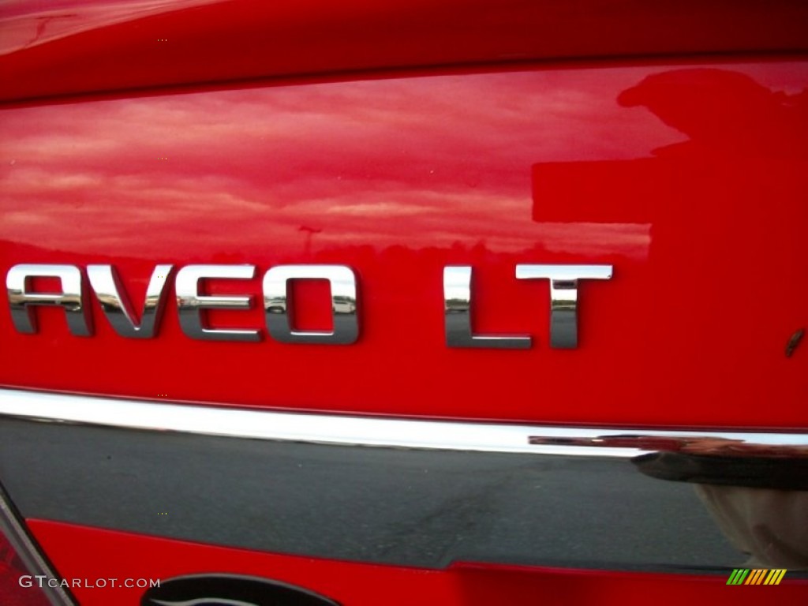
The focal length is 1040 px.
[INFO] the aveo lt badge seen at (272,303) estimated length: 21.0 cm
[INFO] estimated depth of the aveo lt badge seen at (272,303): 36.5 cm
